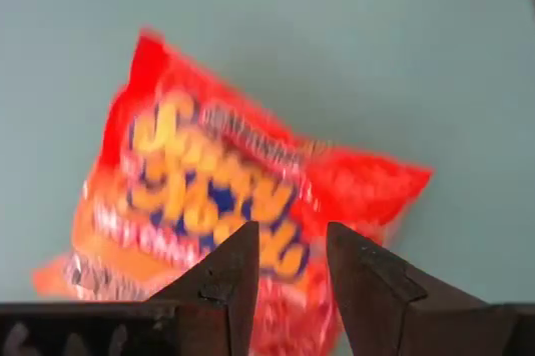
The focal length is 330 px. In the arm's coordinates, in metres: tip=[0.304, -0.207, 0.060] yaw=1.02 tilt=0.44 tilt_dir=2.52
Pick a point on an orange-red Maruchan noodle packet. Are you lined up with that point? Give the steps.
Orange-red Maruchan noodle packet: at (211, 205)
Spot straight below the gripper: (293, 235)
Offset right in the picture ≈ -0.028 m
Offset up in the picture ≈ 0.010 m
Picture right, in the arm's axes = (cos(yaw), sin(yaw)) = (cos(1.02), sin(1.02)) = (0.523, 0.852)
Picture up, in the arm's axes = (-sin(yaw), cos(yaw)) = (-0.852, 0.523)
Move = offset right * picture right + offset up * picture up = -0.028 * (0.523, 0.852) + 0.010 * (-0.852, 0.523) = (-0.023, -0.019) m
Target = tip + move = (0.304, -0.207) + (-0.023, -0.019) = (0.281, -0.226) m
Distance to move = sqrt((-0.023)^2 + (-0.019)^2) = 0.030 m
Lined up (within 0.02 m)? 0.030 >= 0.02, so no
